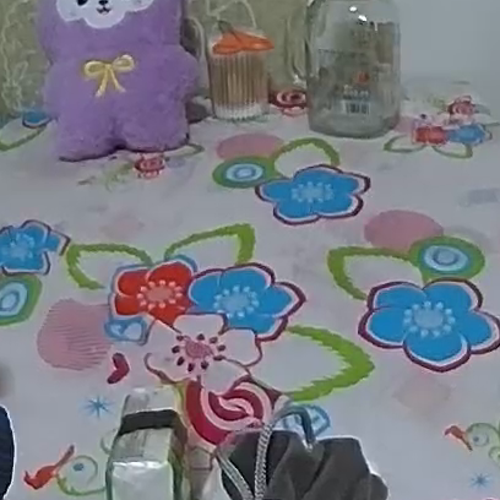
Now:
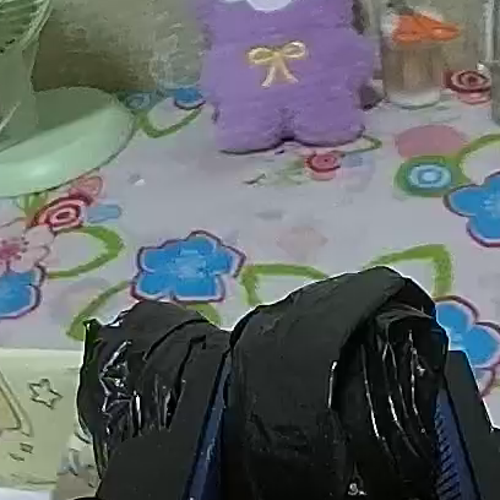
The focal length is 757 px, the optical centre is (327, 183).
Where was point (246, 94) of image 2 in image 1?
[81, 105]
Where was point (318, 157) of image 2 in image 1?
[145, 161]
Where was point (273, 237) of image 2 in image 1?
[98, 224]
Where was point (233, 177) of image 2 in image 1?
[67, 179]
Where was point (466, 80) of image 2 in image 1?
[289, 97]
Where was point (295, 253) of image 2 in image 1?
[116, 235]
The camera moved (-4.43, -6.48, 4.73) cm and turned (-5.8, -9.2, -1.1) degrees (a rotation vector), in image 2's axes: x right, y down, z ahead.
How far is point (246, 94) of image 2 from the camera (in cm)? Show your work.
In image 1: (81, 105)
Lens distortion: too large to triangulate
Depth by eye: about 58.9 cm
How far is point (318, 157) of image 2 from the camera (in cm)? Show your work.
In image 1: (145, 161)
Lens distortion: small
Corrected for the turn = (145, 161) rotated by (5.8, 9.2, 1.1) degrees = (270, 83)
Shift in y = 83 - 157 = -74 px
Pixels from centre = 83 - 183 = -100 px
Depth = (focal length * move down - pixels from centre * move ahead) / shift = (757 * (-6.48) - (-100) * 4.73) / (-74) = (-4905.36 - (-473)) / (-74) = -4432.36 / (-74) = 59.9 cm
